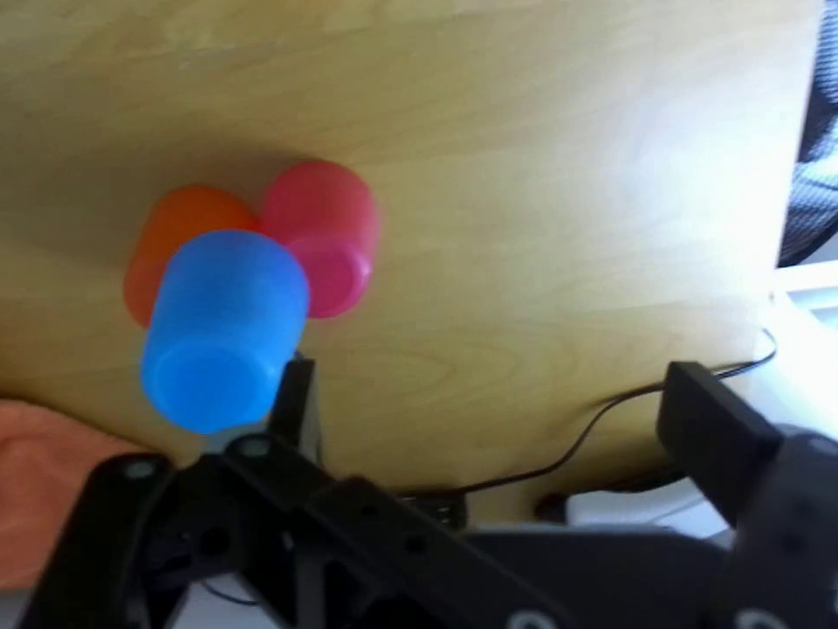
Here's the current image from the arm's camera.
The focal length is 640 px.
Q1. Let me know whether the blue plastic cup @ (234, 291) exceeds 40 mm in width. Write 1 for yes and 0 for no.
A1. 1

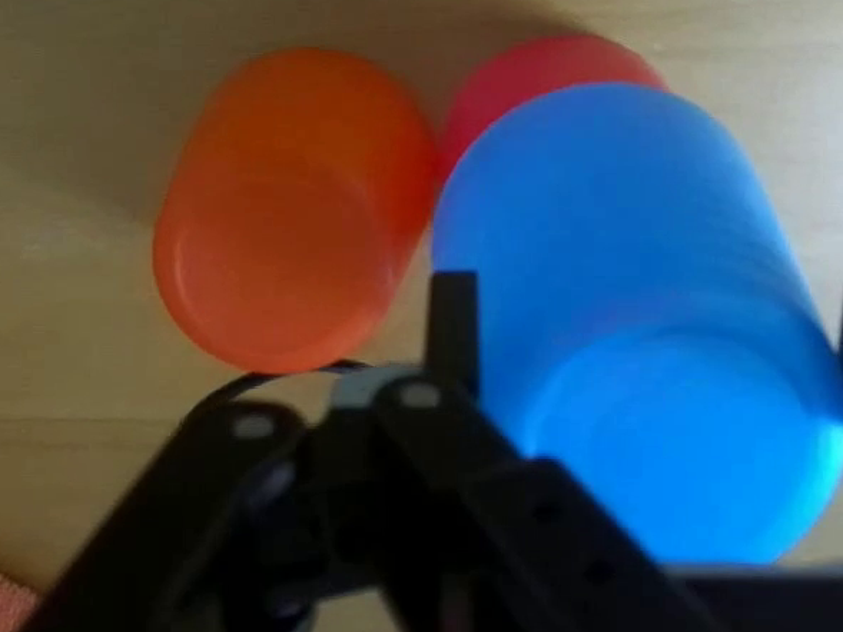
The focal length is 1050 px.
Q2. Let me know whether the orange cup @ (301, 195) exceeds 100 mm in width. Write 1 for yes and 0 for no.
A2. 0

